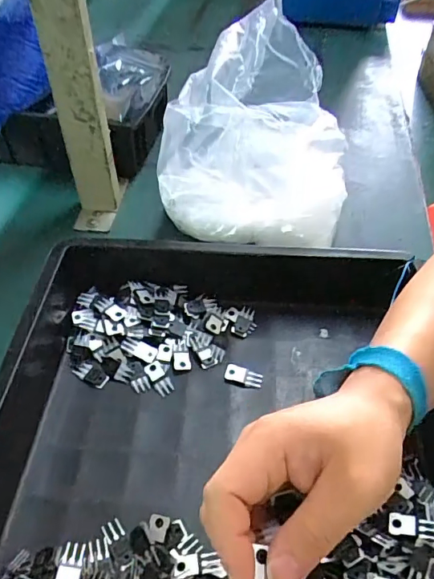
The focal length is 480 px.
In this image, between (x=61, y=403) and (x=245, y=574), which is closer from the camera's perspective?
(x=245, y=574)

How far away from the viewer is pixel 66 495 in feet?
1.255

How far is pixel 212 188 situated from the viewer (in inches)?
19.15

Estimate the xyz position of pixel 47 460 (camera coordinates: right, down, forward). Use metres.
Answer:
(-0.140, 0.142, 0.397)

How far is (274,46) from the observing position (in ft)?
1.734

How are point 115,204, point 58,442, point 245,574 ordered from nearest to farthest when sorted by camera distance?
point 245,574, point 58,442, point 115,204

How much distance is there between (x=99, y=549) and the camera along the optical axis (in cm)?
34.9

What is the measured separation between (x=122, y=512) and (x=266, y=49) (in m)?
0.480

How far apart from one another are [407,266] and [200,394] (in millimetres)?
235

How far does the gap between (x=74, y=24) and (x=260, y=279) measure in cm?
31.4

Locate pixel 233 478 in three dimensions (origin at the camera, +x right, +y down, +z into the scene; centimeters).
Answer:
(0.8, 9.0, 22.6)

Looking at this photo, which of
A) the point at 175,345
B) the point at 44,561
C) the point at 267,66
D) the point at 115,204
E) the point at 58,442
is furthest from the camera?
the point at 115,204

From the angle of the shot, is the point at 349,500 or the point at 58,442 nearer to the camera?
the point at 349,500

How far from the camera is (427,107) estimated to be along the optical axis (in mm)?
2497

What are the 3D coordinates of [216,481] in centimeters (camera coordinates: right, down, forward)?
(0.0, 9.2, 22.8)

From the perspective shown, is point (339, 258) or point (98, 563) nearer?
point (98, 563)

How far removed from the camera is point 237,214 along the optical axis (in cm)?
52.2

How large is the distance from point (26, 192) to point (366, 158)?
19.80 inches

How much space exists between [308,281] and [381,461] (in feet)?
0.887

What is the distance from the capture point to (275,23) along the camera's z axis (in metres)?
0.507

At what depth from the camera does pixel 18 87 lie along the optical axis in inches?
25.07

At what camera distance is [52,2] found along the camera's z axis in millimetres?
463

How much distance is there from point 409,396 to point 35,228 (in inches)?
19.36
